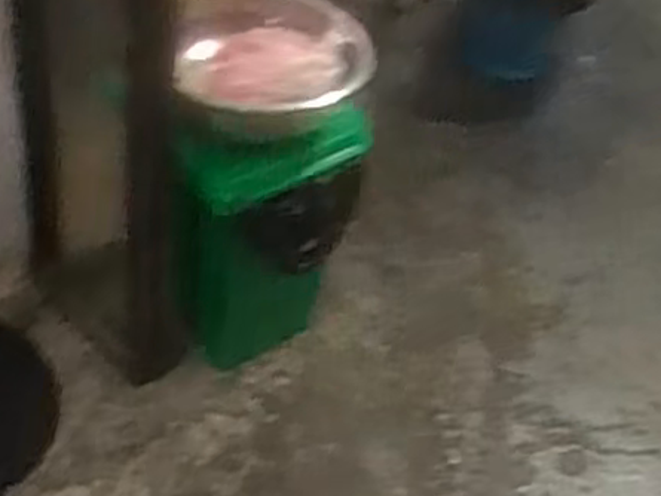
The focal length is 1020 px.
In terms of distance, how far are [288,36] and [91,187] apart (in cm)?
52.5

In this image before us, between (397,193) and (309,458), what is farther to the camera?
(397,193)

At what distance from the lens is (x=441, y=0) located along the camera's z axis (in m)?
2.613

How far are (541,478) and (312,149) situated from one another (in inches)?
25.92

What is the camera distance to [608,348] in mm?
1900

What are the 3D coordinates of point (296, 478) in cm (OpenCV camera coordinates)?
(-5.5, 35.6, 160.1)

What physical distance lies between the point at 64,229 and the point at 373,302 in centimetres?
58.1

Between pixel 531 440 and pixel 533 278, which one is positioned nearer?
pixel 531 440

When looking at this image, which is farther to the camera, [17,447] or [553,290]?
[553,290]

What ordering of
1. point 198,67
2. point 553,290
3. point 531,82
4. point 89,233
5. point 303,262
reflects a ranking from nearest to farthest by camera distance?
point 198,67, point 303,262, point 89,233, point 553,290, point 531,82

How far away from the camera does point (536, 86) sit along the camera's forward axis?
246.5cm

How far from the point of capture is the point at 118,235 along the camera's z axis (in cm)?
177.2

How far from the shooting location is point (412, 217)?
207.9 cm

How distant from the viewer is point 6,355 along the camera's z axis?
5.379ft

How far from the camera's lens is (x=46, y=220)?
71.36 inches

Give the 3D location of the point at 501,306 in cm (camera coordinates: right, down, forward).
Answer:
(31.8, 10.8, 195.7)

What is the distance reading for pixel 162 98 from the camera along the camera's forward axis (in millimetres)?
1543

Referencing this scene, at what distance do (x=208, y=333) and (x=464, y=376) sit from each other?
45.3cm

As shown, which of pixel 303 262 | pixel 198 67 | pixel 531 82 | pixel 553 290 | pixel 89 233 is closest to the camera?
pixel 198 67

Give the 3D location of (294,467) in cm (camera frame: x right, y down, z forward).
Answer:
(-5.8, 34.1, 161.5)

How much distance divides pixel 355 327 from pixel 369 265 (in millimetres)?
194

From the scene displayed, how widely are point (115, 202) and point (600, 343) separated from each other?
0.912 metres

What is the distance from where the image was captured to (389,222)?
208.8 cm
